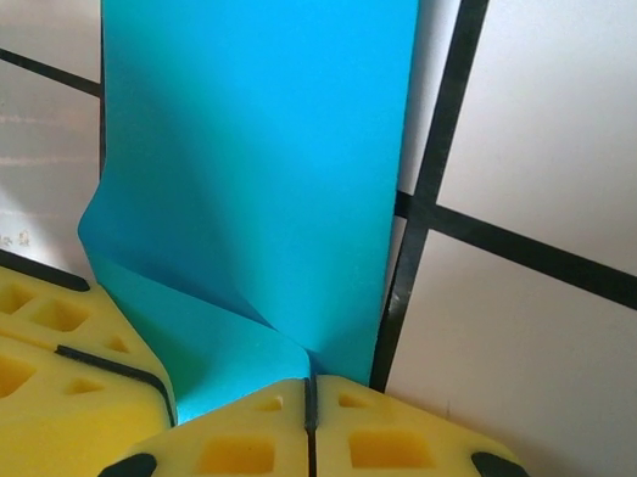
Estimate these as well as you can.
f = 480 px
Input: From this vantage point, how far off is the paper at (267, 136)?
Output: 9.2 cm.
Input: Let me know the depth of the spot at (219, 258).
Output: 10.9 cm.
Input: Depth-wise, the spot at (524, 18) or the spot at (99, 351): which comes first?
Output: The spot at (524, 18).
